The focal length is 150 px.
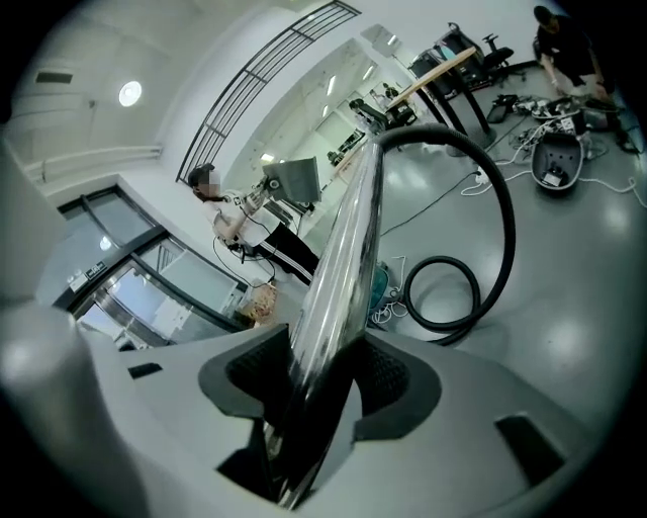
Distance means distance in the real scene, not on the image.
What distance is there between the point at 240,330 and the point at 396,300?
2554mm

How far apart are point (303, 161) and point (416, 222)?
3.136 feet

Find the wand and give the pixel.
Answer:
(344, 253)

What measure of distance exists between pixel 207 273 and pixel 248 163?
3010mm

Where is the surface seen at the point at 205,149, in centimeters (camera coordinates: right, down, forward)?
(-265.9, -243.8, 265.9)

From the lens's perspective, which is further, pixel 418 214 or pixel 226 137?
pixel 226 137

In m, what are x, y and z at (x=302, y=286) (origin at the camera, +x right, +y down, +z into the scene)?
(-0.240, 0.482, 2.158)

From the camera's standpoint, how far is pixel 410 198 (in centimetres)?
130.0

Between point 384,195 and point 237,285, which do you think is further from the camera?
point 237,285

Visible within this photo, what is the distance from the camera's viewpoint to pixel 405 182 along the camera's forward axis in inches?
60.02

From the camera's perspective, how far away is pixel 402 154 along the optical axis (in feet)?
6.63

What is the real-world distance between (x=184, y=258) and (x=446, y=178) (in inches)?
156.32

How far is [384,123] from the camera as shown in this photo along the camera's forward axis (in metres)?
1.86

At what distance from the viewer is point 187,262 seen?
2.35m

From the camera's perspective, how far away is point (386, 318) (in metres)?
0.84

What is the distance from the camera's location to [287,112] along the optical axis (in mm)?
2989

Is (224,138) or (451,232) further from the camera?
(224,138)

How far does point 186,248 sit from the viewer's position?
2.50m
